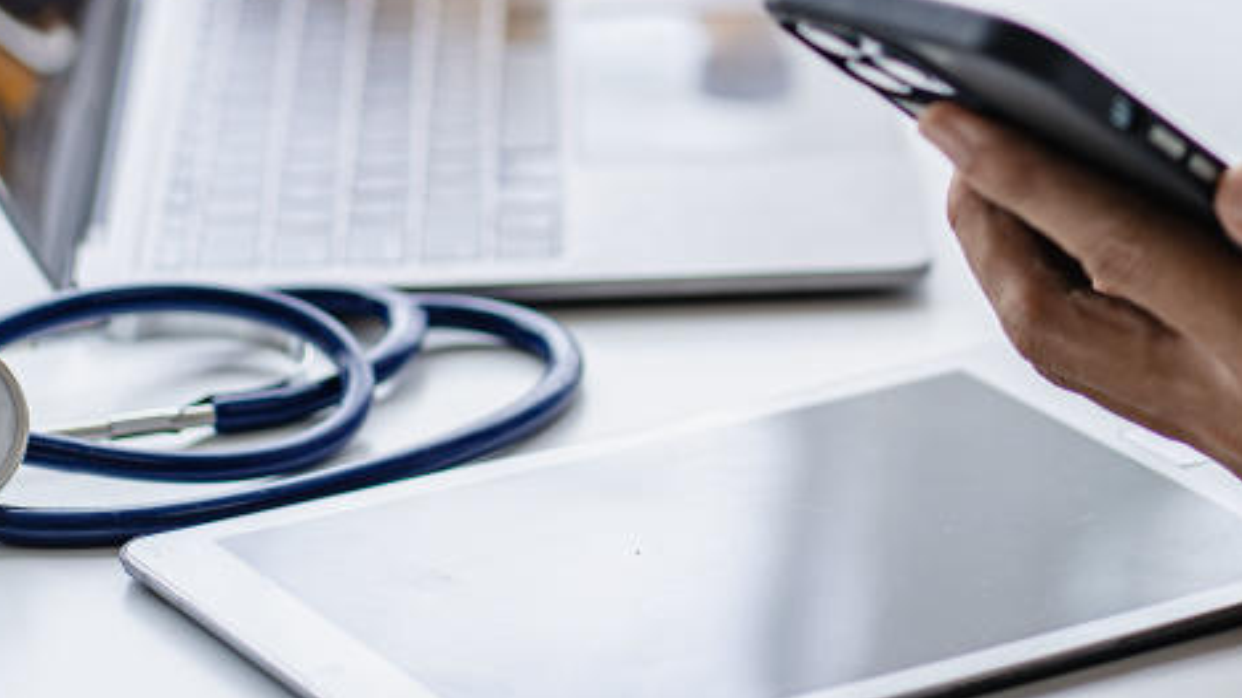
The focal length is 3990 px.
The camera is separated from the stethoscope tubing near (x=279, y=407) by nine hundred twenty-three millimetres.
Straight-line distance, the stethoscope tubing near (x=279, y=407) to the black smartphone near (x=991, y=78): two hundred forty-one millimetres.
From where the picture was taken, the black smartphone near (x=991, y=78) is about seven hundred sixty-eight millimetres away.
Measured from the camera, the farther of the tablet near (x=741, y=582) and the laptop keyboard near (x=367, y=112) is the laptop keyboard.
